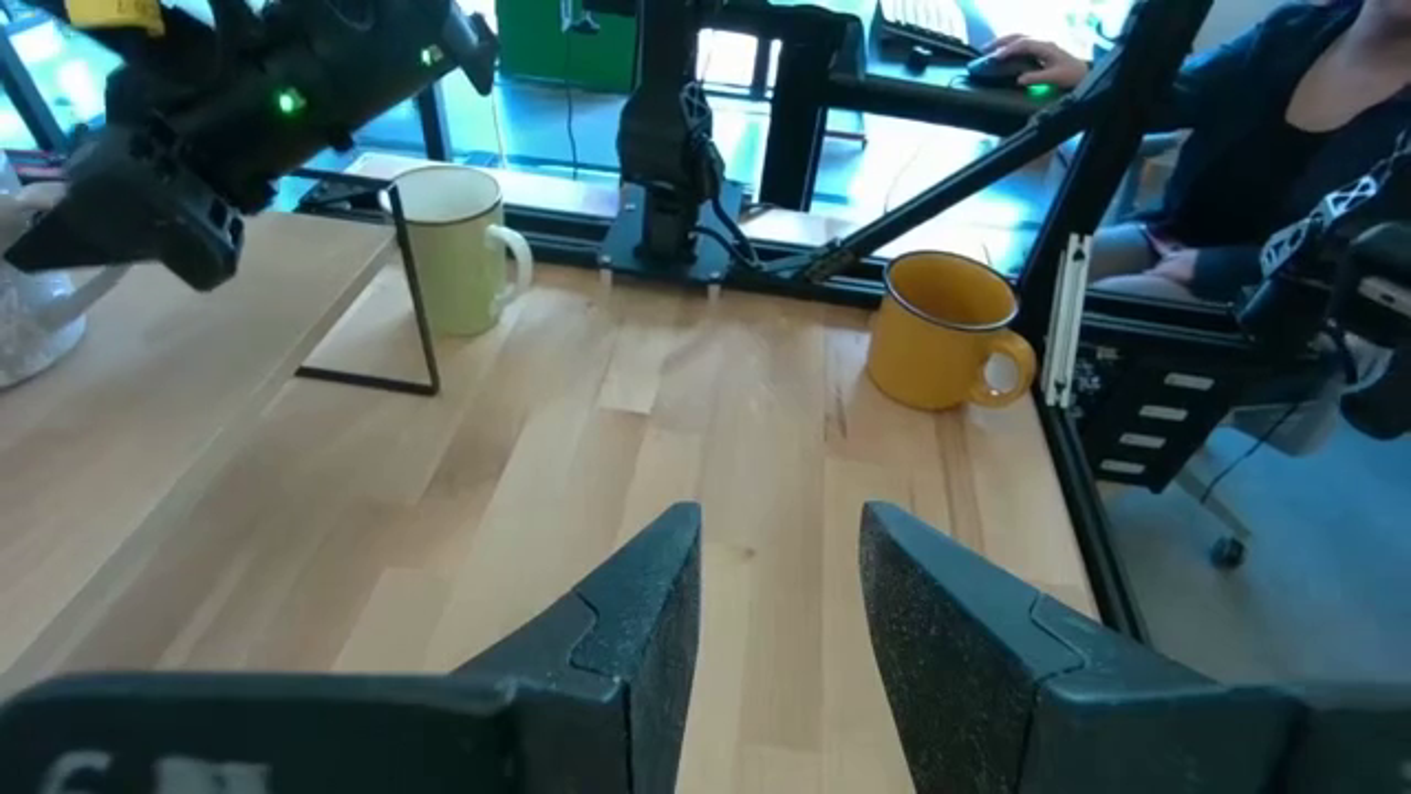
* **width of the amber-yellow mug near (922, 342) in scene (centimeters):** 11.3
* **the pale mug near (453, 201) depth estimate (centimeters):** 56.8
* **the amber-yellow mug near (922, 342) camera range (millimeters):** 578
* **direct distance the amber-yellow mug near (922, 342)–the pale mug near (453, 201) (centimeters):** 39.4
